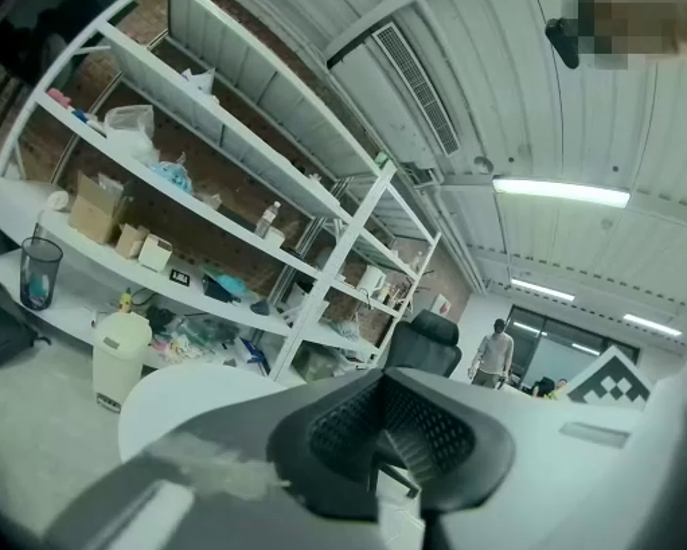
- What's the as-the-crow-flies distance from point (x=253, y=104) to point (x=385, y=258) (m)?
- ~1.736 meters
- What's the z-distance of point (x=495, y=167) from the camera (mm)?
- About 1600 millimeters from the camera.
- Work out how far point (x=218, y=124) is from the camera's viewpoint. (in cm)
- It's 83.3 centimeters away.
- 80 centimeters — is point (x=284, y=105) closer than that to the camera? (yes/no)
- no
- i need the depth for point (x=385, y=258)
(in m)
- 1.938 meters, roughly.
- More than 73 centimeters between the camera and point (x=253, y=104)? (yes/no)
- yes
